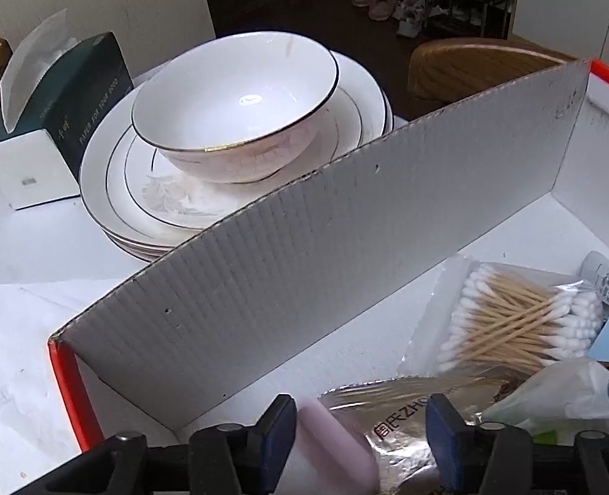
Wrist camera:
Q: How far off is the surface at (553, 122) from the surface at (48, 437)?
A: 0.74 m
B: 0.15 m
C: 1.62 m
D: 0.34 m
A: D
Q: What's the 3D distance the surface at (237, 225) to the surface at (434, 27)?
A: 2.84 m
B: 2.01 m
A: B
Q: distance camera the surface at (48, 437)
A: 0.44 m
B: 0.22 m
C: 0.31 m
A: B
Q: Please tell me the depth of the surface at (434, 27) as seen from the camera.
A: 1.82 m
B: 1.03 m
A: A
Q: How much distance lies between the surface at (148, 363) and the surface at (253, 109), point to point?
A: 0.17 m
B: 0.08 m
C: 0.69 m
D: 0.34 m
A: A
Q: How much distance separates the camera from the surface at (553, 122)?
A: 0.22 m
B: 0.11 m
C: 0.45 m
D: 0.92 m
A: A
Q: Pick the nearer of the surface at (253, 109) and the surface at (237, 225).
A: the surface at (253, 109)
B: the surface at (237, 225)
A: B
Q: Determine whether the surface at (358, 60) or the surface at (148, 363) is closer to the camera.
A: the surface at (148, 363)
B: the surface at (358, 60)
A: A
